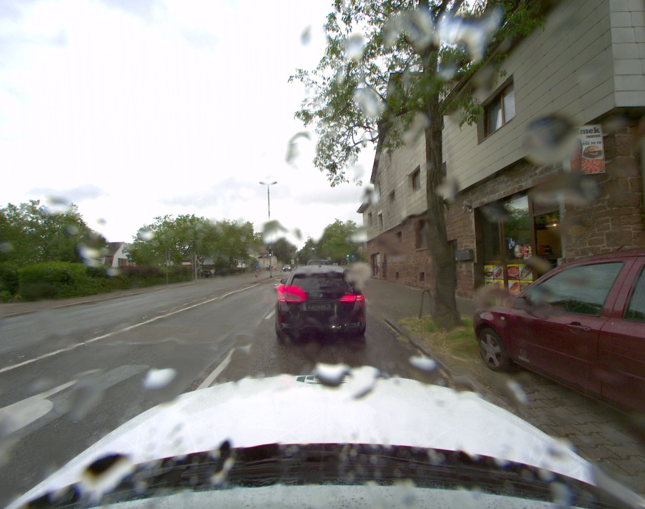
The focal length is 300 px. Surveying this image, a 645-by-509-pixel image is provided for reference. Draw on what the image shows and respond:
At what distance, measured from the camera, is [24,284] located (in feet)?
52.6

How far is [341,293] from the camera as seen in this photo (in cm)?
561

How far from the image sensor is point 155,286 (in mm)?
25977

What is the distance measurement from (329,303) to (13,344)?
21.7ft

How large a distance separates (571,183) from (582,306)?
4914 millimetres

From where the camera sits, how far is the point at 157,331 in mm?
6757

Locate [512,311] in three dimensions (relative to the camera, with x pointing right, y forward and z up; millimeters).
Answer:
(2147, 3403, -645)

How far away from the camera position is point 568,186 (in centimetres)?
635

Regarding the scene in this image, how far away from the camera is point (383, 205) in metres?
20.3

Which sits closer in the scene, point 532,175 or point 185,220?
point 532,175

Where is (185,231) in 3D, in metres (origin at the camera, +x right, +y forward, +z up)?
(-25.66, 54.93, 4.17)

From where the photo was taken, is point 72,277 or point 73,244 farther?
point 73,244

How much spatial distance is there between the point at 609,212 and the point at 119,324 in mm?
11206

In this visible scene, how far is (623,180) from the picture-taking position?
5.43 meters

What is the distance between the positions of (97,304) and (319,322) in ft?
45.2

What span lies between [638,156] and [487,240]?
453cm

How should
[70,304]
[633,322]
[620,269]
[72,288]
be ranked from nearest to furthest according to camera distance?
[633,322] → [620,269] → [70,304] → [72,288]

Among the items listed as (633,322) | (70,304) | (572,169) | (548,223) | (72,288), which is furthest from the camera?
(72,288)

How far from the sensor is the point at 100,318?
917 centimetres

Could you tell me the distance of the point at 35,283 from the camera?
1608 centimetres

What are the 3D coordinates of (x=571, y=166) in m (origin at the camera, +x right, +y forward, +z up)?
(4.53, 5.55, 1.58)

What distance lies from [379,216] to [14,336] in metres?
19.4

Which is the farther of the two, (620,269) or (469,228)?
(469,228)
